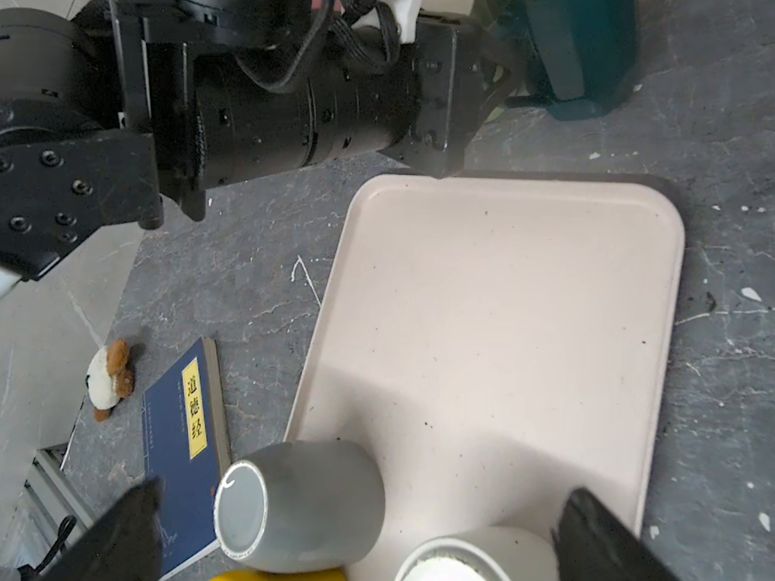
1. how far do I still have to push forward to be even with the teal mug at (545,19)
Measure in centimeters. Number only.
24.2
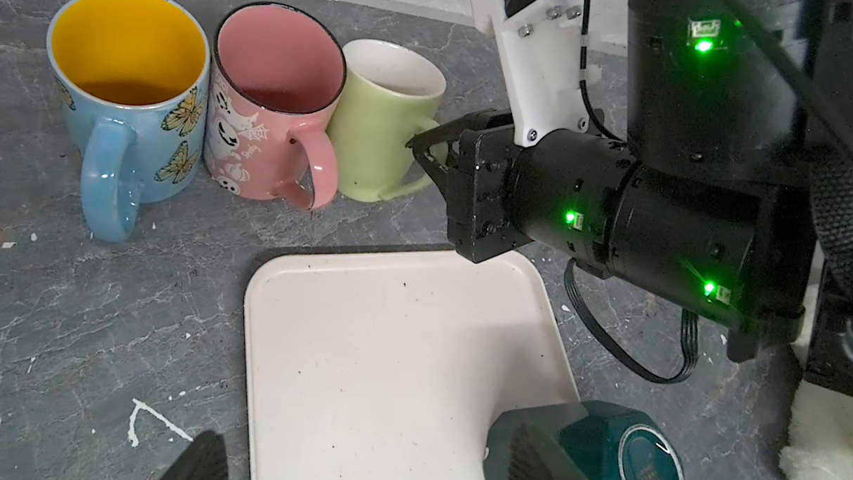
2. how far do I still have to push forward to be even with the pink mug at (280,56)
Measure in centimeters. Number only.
29.1
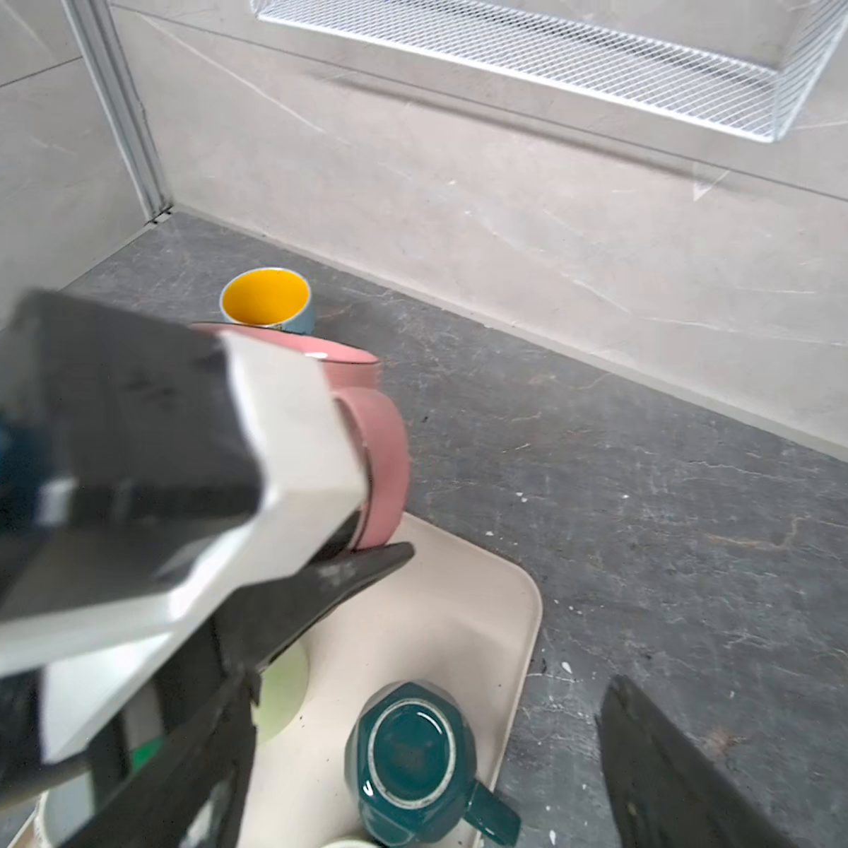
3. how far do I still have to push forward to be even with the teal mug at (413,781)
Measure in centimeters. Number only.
8.0
